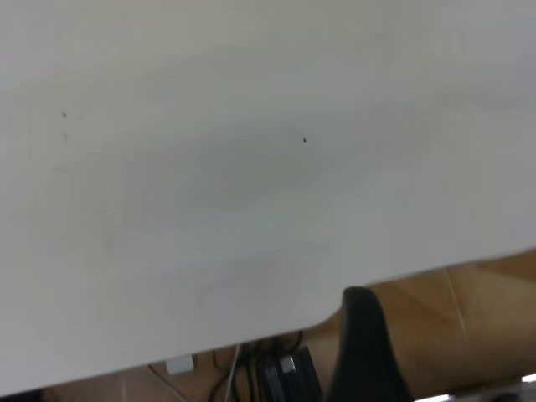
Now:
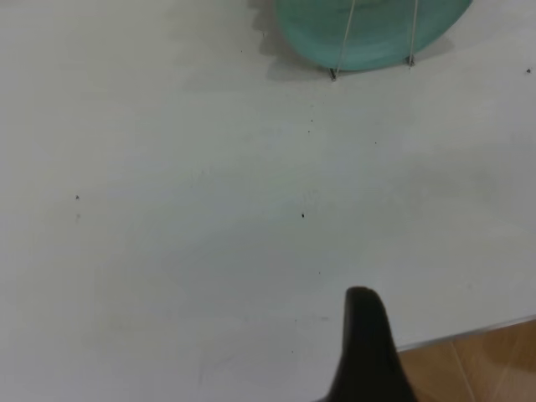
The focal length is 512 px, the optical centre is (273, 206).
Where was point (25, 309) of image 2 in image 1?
[22, 234]
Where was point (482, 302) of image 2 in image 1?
[482, 233]
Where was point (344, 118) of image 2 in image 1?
[351, 31]
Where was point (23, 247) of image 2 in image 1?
[15, 169]
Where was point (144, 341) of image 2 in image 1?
[145, 267]
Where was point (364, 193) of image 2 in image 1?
[369, 116]
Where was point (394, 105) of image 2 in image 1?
[406, 17]
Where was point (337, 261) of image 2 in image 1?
[338, 190]
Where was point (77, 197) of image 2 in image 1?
[64, 115]
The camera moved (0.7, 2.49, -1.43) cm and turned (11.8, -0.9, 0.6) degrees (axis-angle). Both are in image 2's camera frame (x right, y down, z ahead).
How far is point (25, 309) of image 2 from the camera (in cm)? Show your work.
In image 1: (22, 234)
Lens distortion: small
With the camera's turn undone = (22, 234) rotated by (-11.8, 0.9, -0.6) degrees = (25, 345)
Shift in y = 345 - 309 = 36 px
Pixels from centre = 345 - 206 = 139 px
Depth = (focal length * move down - pixels from centre * move ahead) / shift = (512 * 2.49 - 139 * (-1.43)) / 36 = (1274.88 - (-198.77)) / 36 = 1473.65 / 36 = 40.9 cm
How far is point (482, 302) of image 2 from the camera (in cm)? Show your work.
In image 1: (482, 233)
Lens distortion: small
With the camera's turn undone = (482, 233) rotated by (-11.8, 0.9, -0.6) degrees = (499, 340)
Shift in y = 340 - 302 = 38 px
Pixels from centre = 340 - 206 = 134 px
Depth = (focal length * move down - pixels from centre * move ahead) / shift = (512 * 2.49 - 134 * (-1.43)) / 38 = (1274.88 - (-191.62)) / 38 = 1466.5 / 38 = 38.6 cm
